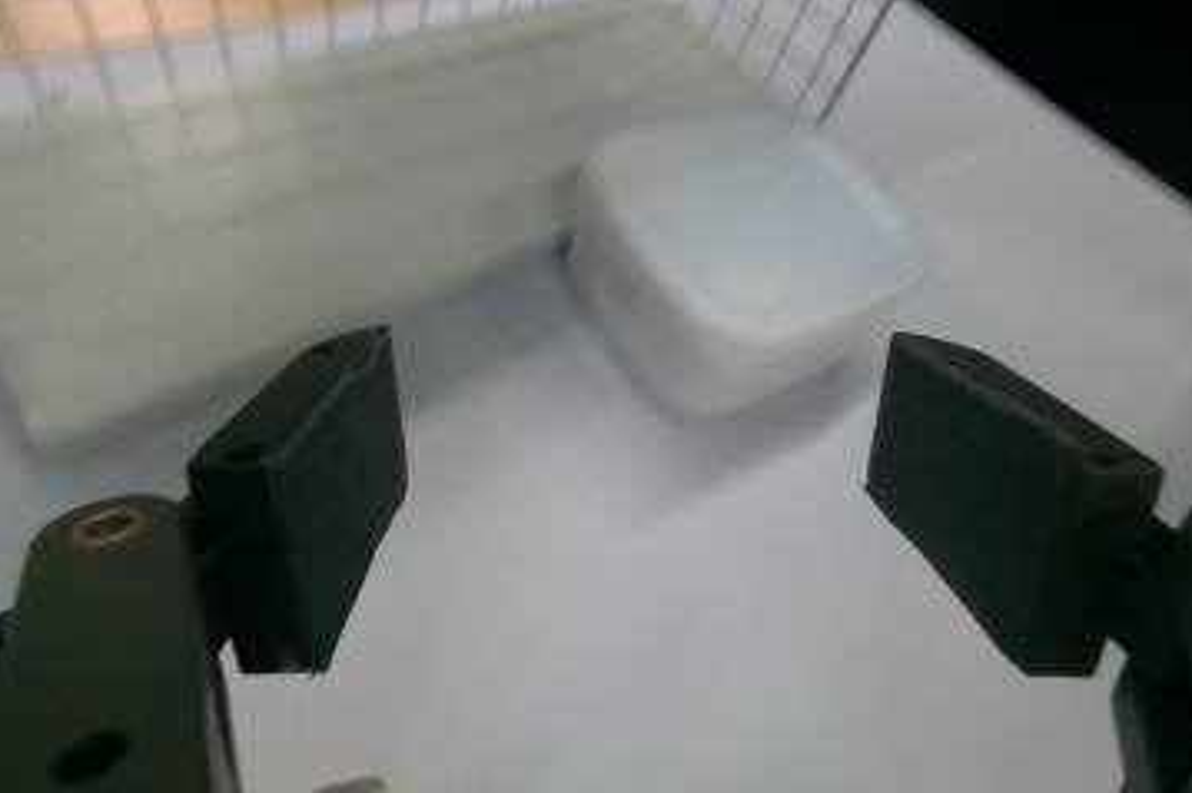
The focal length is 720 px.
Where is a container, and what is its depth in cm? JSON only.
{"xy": [752, 260], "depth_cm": 26.0}
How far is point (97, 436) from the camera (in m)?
0.230
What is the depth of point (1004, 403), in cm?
8.3
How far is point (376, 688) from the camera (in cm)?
21.3
